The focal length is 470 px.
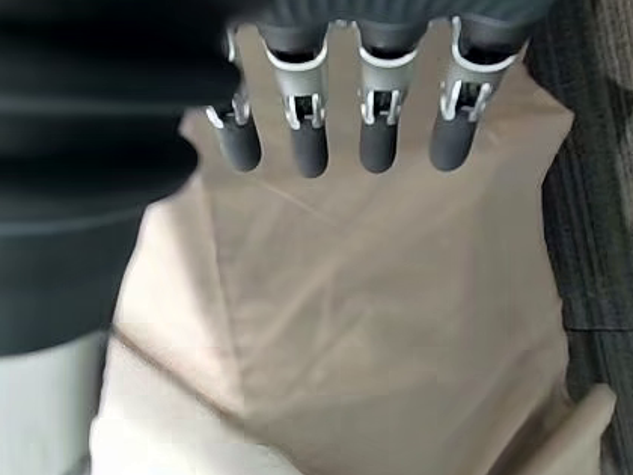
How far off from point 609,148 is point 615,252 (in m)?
0.152

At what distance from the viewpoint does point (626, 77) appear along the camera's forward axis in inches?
24.91

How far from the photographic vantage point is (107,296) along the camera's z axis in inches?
2.82

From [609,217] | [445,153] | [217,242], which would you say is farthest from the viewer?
[609,217]

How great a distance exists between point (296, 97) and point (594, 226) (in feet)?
2.282

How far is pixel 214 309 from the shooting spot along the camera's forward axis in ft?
0.867

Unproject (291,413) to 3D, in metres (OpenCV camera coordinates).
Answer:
(-0.015, 0.108, 0.287)

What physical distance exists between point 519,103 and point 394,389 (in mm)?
285

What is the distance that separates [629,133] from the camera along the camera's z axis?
0.647m

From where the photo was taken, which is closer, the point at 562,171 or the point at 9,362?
the point at 9,362

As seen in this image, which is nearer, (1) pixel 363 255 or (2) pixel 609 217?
(1) pixel 363 255

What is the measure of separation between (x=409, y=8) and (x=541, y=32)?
712 millimetres

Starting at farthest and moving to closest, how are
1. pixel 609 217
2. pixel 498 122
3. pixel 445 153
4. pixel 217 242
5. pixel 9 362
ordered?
pixel 609 217, pixel 498 122, pixel 217 242, pixel 445 153, pixel 9 362

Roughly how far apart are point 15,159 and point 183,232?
209 millimetres

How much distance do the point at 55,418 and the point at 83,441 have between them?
0.040ft

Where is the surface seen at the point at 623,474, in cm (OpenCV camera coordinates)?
(51.3, 39.6, 78.7)

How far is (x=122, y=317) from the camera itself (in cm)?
29.7

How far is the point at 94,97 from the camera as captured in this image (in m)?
0.053

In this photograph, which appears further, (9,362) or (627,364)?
(627,364)

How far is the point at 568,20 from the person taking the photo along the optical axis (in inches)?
25.68

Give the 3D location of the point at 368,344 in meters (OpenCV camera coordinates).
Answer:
(0.035, 0.073, 0.321)

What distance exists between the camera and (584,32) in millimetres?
646

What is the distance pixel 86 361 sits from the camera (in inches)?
2.90
